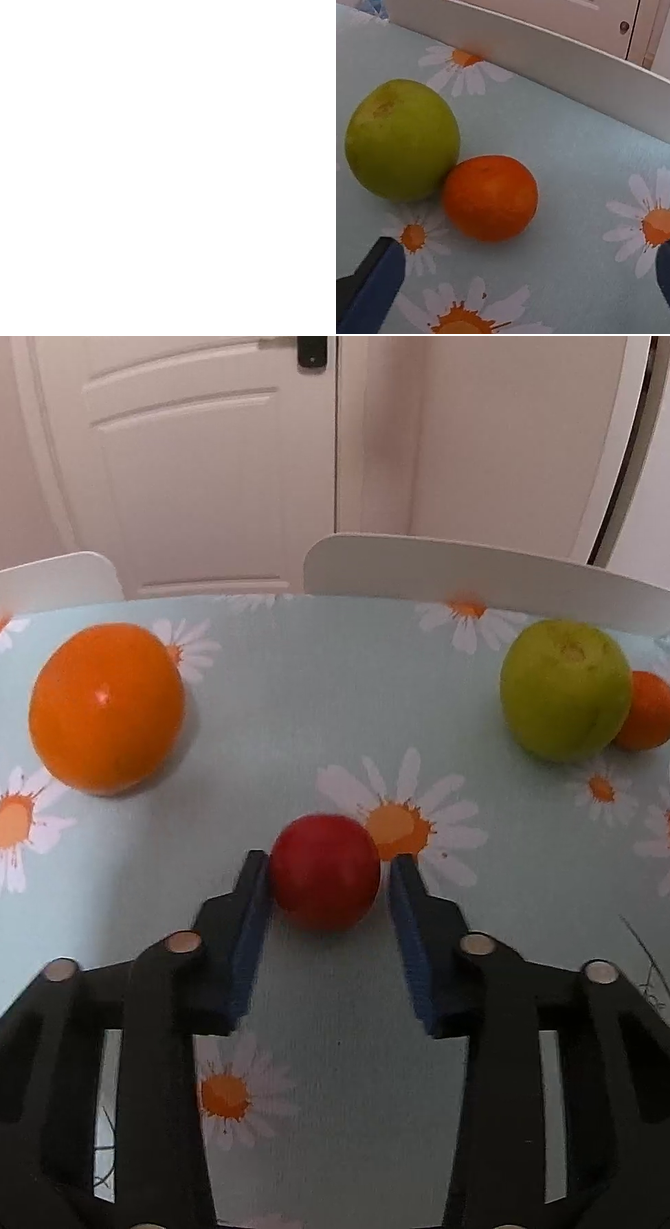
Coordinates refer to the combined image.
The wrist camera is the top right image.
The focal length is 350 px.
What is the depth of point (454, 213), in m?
0.13
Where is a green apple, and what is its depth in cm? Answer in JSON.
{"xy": [403, 141], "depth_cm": 12.6}
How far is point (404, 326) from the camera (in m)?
0.13
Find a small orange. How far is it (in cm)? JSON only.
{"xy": [491, 197], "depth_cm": 12.8}
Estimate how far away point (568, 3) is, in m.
1.19
